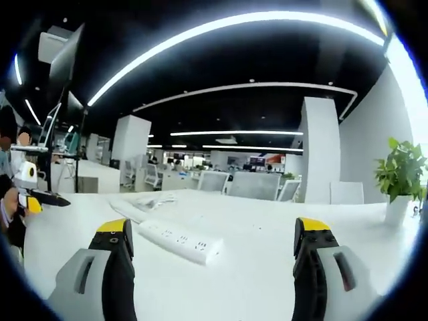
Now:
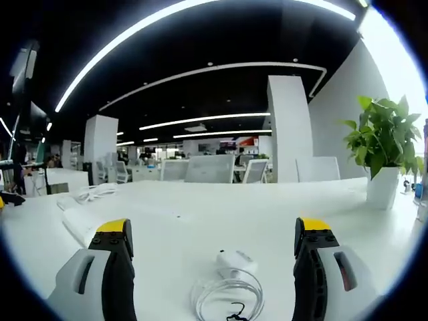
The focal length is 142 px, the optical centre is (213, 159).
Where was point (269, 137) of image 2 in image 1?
[296, 156]
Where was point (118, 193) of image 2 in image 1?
[176, 202]
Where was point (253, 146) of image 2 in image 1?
[280, 163]
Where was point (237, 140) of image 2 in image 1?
[265, 157]
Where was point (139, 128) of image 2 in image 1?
[170, 134]
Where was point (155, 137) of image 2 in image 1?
[184, 144]
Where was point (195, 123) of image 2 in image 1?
[227, 135]
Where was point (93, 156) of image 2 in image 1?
[123, 154]
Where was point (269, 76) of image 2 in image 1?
[305, 97]
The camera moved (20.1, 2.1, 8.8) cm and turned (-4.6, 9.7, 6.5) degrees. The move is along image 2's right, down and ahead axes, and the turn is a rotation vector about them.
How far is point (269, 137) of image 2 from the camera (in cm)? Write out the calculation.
In image 1: (296, 156)
Lens distortion: too large to triangulate
Depth by eye ≈ 462.6 cm
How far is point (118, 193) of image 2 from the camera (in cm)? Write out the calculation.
In image 1: (176, 202)
Lens distortion: too large to triangulate
Depth by eye ≈ 60.3 cm
